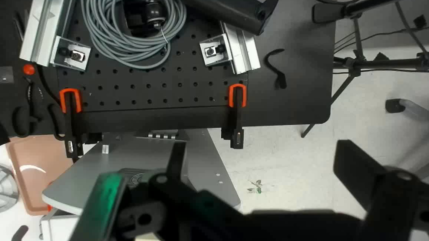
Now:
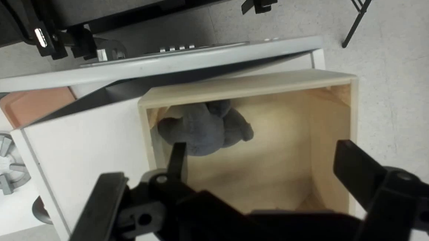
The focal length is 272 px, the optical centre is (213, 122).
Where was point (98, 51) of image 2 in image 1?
[103, 145]
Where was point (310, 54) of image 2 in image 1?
hidden
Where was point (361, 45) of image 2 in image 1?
[316, 138]
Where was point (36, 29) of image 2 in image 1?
[69, 141]
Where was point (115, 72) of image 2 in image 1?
hidden
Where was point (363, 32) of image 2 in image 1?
[319, 128]
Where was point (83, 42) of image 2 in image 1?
[95, 135]
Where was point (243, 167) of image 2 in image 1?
out of view
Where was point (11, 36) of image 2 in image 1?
[47, 130]
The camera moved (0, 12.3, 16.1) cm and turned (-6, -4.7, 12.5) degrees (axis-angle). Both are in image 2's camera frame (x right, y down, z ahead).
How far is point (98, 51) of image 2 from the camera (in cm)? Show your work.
Match in image 1: (103, 145)
Lens distortion: small
Without the rotation = (103, 145) rotated by (6, 4.7, -12.5) degrees = (133, 136)
Shift in y = 136 − 51 = 85 px
Pixels from centre = 136 − 122 = 14 px
Depth = (focal length × move down − pixels from centre × move ahead) ÷ shift = (272 × 12.3 − 14 × 16.1) ÷ 85 = (3345.6 − 225.4) ÷ 85 = 3120.2 ÷ 85 = 36.7 cm
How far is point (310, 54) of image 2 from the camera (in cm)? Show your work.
Match in image 1: hidden, so can't triangulate
Depth by eye ≈ 21.1 cm
